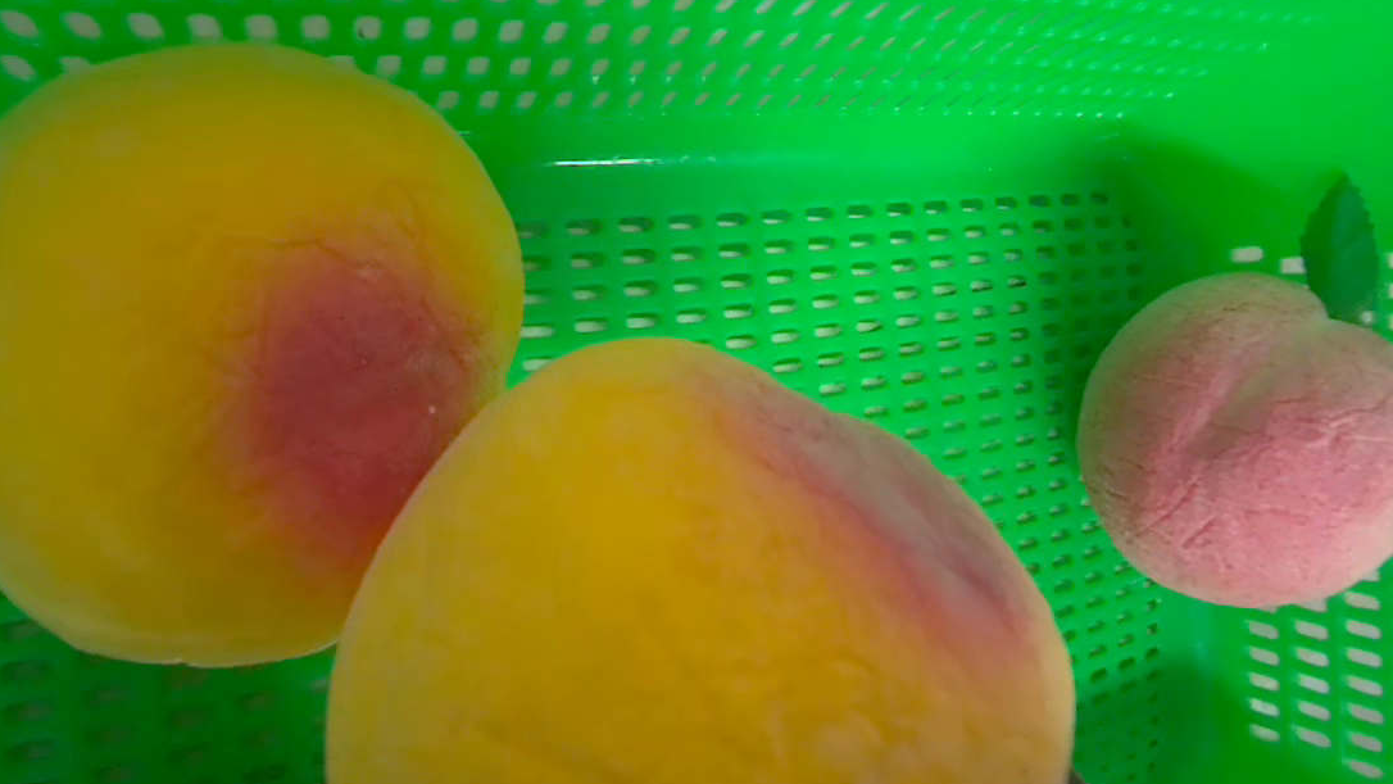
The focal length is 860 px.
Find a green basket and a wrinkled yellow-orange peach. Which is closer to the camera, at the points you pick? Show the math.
Green basket: pixel (910, 27), depth ≈ 14.8 cm
Wrinkled yellow-orange peach: pixel (704, 696), depth ≈ 6.8 cm
Compare the depths: 6.8 < 14.8
Closer to the camera: wrinkled yellow-orange peach
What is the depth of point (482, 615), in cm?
7.2
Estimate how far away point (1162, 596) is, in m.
0.252
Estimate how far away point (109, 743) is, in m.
0.148
